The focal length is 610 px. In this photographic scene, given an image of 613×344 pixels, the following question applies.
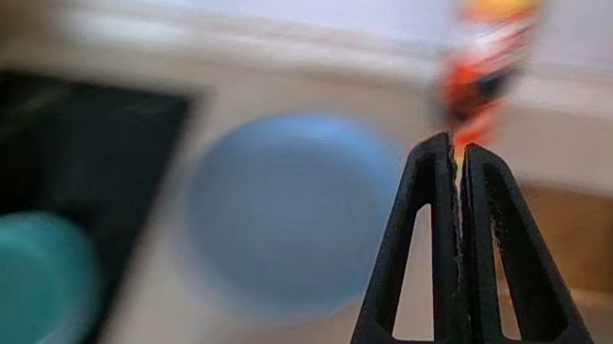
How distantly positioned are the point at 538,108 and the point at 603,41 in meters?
0.097

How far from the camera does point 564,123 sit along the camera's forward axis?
604mm

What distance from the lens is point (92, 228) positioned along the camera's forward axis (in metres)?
0.556

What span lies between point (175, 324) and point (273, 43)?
294 millimetres

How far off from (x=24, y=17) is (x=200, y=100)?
20.7cm

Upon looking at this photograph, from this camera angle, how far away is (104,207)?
0.568 m

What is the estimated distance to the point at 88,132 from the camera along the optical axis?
0.616m

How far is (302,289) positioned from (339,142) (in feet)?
0.496

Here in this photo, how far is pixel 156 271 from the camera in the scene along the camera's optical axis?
530mm

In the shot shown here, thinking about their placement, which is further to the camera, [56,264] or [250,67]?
[250,67]

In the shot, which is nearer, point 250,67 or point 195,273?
point 195,273

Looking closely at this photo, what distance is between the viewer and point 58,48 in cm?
68.2

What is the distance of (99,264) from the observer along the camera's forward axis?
53.5cm

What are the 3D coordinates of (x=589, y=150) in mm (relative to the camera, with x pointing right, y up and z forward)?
(285, 22, 585)

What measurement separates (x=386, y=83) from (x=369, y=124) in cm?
5.6

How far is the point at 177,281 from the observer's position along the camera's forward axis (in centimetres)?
52.6

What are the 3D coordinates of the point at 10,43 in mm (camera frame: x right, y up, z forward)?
(-304, 134, 684)

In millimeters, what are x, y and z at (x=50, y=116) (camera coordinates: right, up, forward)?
(-244, 54, 628)

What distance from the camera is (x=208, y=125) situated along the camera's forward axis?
61.9 cm
